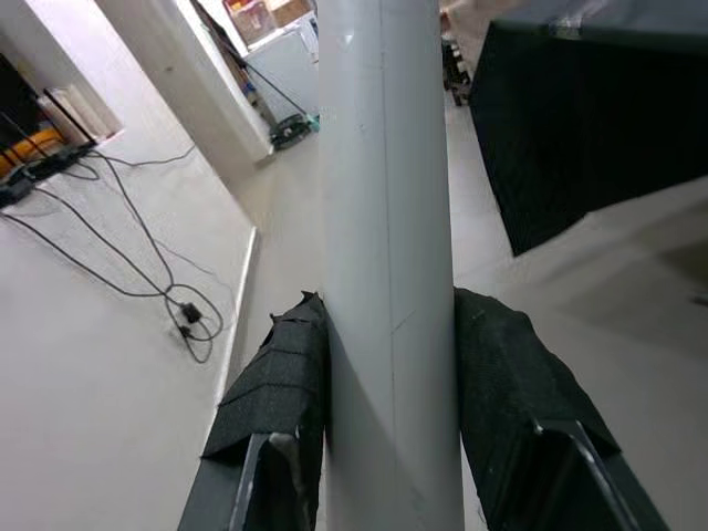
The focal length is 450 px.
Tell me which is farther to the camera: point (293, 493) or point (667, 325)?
point (667, 325)

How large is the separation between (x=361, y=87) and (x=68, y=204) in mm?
1259

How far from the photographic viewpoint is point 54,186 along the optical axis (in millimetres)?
1098

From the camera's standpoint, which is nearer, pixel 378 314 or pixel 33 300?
pixel 378 314

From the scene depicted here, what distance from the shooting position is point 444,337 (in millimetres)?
87

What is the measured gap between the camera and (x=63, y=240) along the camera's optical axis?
104.8 cm

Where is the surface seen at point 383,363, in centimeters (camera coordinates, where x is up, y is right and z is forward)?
(-1.8, 0.5, 8.3)

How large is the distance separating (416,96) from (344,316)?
1.85 inches

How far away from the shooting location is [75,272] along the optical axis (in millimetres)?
1040

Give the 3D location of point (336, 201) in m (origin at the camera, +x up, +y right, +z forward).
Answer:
(0.013, -0.004, 0.092)

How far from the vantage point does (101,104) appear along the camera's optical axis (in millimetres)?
1472

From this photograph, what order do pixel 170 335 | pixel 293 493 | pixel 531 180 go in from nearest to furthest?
pixel 293 493, pixel 531 180, pixel 170 335

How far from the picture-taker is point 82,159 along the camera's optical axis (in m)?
1.237

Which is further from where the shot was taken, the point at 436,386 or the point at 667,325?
the point at 667,325

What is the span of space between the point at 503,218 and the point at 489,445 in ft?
3.043

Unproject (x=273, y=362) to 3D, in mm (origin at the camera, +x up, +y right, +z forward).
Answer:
(-16, -14, 73)

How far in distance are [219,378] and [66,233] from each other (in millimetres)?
589

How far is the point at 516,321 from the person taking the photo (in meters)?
0.078

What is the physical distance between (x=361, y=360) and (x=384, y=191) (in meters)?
0.033

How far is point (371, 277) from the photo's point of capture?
8.6cm

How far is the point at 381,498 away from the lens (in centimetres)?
8.1

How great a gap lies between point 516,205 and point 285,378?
0.922 meters

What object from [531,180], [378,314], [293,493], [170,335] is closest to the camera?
[293,493]
